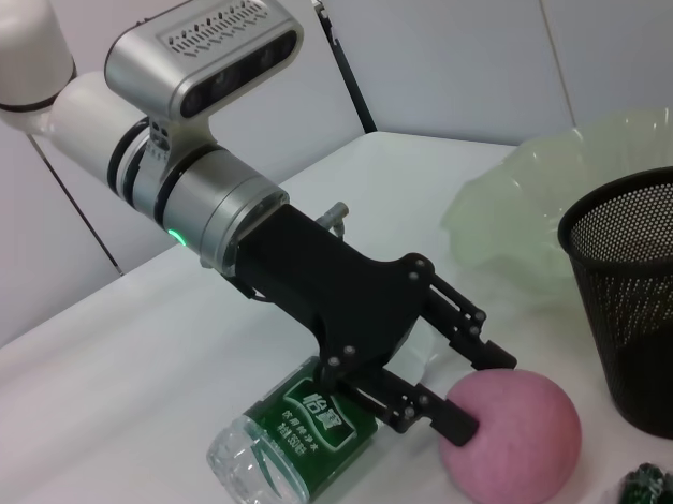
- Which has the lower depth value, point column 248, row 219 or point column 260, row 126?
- Point column 248, row 219.
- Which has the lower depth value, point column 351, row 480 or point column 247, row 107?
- Point column 351, row 480.
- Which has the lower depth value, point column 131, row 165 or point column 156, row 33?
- Point column 156, row 33.
